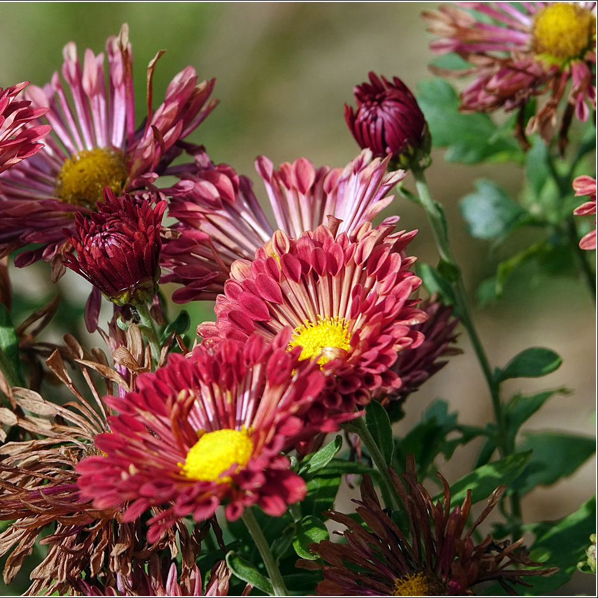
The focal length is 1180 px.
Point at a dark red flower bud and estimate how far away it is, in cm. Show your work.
Position in the image: (119, 247)
Opposite edges: (118, 304), (121, 196)
Apparent span = √((121 - 118)² + (304 - 196)²) = 108 px
True span ≈ 2.2 cm
Distance = focal length · true span / apparent span = 1180 · 2.2 / 108 = 24.0 cm
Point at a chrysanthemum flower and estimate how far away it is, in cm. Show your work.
Position in the image: (206, 435)
Opposite edges: (86, 495), (320, 377)
Apparent span = √((320 - 86)² + (495 - 377)²) = 262 px
True span ≈ 4.7 cm
Distance = focal length · true span / apparent span = 1180 · 4.7 / 262 = 21.2 cm
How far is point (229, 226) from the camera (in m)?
0.270
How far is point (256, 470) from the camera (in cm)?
20.4
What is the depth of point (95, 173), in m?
0.294
